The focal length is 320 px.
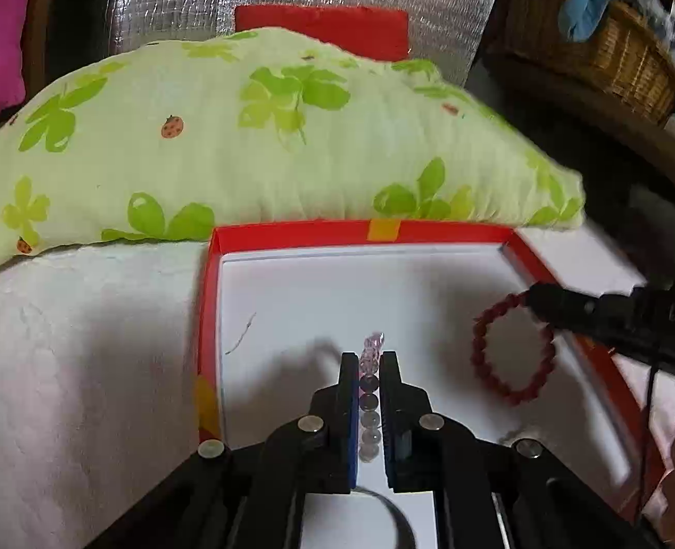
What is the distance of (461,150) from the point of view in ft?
0.893

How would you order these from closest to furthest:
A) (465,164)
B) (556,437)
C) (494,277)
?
(556,437) → (494,277) → (465,164)

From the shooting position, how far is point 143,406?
13.6cm

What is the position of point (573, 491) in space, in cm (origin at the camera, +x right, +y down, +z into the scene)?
(5.0, 4.8, 4.2)

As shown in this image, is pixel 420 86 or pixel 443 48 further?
pixel 443 48

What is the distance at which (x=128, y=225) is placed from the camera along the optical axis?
203 mm

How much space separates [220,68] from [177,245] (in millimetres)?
164

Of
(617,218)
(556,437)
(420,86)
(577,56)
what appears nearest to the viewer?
(556,437)

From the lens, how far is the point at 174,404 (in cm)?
14.2

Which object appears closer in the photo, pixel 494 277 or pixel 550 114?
pixel 494 277

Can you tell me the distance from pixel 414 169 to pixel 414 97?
8.6 centimetres

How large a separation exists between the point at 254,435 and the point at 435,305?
0.146 metres

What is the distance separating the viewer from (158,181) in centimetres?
20.0

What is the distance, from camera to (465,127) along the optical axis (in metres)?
0.272

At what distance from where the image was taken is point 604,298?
0.368 ft

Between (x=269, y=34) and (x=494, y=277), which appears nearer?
(x=494, y=277)

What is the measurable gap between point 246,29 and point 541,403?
0.818m

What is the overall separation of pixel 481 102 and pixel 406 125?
76.1 centimetres

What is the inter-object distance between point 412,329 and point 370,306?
0.031m

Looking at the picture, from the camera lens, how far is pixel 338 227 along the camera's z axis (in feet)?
0.759

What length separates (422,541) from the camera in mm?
103

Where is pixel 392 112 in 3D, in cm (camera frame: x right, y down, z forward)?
(4.7, -14.5, 25.5)

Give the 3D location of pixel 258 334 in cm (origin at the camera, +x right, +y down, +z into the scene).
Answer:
(-4.6, 3.5, 17.9)
